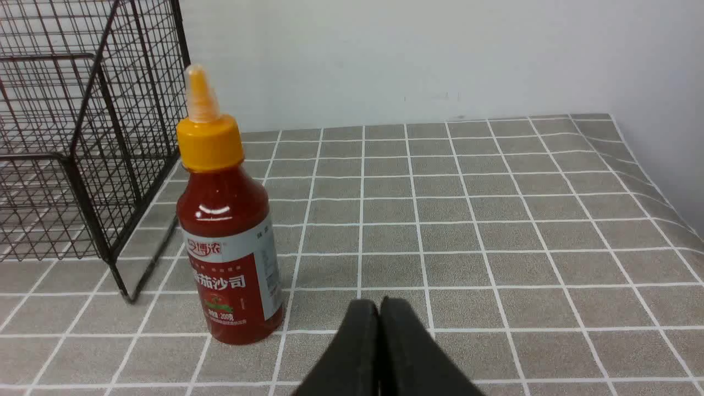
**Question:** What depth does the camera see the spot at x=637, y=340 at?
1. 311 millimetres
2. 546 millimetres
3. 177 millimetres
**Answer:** 1.

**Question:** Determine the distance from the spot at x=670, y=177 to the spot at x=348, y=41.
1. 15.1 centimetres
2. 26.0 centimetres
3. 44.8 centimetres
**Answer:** 3.

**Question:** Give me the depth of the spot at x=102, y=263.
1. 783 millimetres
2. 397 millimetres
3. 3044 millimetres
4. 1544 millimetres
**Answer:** 2.

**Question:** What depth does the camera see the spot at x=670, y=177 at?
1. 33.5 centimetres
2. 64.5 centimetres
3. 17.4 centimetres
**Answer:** 2.

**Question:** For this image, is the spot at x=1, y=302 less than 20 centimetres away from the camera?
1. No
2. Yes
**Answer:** 1.

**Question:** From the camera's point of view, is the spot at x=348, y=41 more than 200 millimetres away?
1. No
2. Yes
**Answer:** 2.

